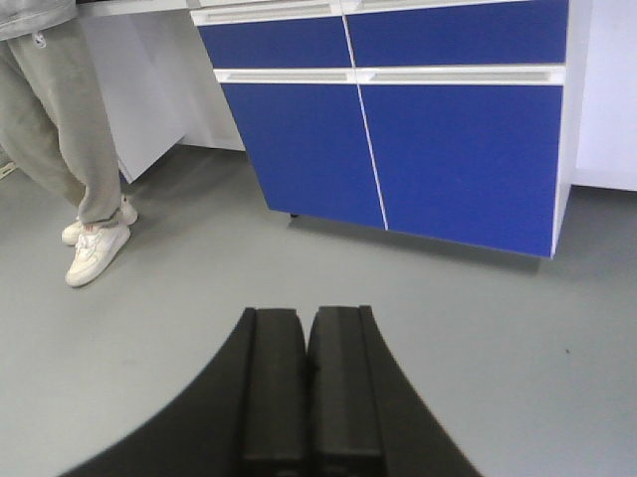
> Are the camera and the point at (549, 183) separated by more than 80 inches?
no
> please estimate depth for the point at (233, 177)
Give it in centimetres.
178.5 centimetres
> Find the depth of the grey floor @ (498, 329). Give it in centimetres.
102.7 centimetres
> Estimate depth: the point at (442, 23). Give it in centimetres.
83.1 centimetres
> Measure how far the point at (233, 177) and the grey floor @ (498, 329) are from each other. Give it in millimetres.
1078 millimetres
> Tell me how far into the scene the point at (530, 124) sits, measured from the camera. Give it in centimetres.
89.4 centimetres
